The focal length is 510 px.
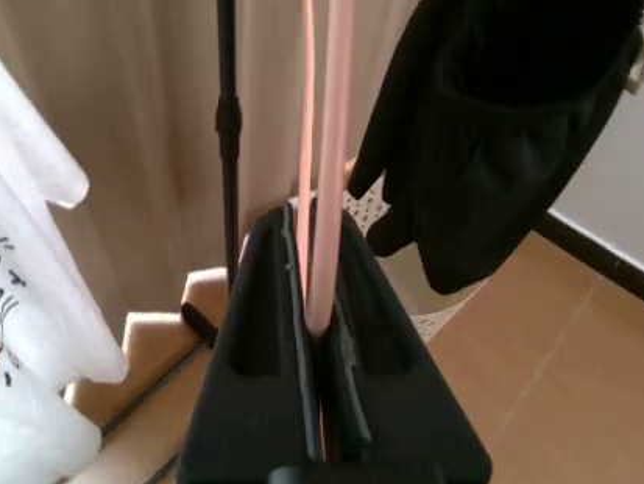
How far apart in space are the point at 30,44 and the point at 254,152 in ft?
1.961

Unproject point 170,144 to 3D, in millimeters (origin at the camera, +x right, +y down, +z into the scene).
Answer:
(-294, -191, 970)

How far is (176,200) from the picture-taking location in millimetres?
1103

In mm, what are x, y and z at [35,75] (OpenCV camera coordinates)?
(-396, -231, 665)

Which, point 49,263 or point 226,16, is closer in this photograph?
point 226,16

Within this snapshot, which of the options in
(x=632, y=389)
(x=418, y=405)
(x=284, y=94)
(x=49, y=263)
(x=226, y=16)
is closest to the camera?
(x=418, y=405)

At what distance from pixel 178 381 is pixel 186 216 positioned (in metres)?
0.424

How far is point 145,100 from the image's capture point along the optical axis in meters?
0.825

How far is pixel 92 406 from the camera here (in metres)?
1.184

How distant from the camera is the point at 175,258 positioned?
1.208 m

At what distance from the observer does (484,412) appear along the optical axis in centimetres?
137.7

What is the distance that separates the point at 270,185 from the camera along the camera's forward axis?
133.9 centimetres

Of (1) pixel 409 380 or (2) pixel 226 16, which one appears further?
(2) pixel 226 16

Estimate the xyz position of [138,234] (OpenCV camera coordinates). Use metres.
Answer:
(-0.390, -0.016, 1.049)

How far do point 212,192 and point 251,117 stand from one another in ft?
0.641

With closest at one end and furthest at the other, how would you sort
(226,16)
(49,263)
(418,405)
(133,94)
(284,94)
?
(418,405) → (226,16) → (49,263) → (133,94) → (284,94)

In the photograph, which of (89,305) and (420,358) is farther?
(89,305)

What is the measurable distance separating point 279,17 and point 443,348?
38.58 inches

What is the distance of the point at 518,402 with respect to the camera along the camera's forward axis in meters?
1.416

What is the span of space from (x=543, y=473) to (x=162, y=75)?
1.260 metres

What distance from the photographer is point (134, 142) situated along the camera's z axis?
838mm

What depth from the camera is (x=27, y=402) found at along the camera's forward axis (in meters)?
0.564

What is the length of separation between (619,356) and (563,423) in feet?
0.976
